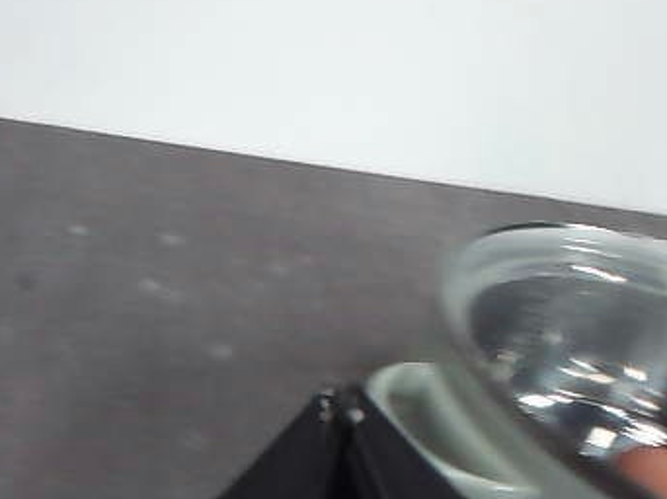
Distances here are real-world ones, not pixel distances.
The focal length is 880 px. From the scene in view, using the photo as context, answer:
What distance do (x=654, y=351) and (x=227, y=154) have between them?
18.95 inches

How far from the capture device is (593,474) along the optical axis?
27.5cm

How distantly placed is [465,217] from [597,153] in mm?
210

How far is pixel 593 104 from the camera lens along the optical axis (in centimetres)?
91.0

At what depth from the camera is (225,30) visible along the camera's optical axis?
786 millimetres

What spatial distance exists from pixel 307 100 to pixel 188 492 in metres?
0.492

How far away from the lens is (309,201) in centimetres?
76.9

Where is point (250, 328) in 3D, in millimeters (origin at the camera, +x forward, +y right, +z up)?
(561, -53, -50)

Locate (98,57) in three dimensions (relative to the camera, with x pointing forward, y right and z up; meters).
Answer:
(0.772, -0.204, 0.168)

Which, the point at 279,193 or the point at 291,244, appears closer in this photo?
the point at 291,244

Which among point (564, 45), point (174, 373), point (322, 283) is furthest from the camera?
point (564, 45)

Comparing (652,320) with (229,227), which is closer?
(652,320)

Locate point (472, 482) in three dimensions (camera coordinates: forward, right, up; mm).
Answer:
(280, 44, -74)

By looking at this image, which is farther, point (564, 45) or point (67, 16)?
point (564, 45)

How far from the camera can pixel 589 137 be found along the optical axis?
930 millimetres

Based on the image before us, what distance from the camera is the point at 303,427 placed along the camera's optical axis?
0.114 meters

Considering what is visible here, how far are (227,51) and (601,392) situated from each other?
0.488m

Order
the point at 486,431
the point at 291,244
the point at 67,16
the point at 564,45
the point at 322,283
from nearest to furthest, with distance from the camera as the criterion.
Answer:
the point at 486,431 < the point at 322,283 < the point at 291,244 < the point at 67,16 < the point at 564,45

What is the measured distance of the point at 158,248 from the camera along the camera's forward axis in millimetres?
626

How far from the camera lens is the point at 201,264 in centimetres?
62.3

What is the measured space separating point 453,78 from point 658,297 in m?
0.458

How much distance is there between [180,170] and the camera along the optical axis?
30.13 inches

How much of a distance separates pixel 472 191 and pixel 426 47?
154 mm
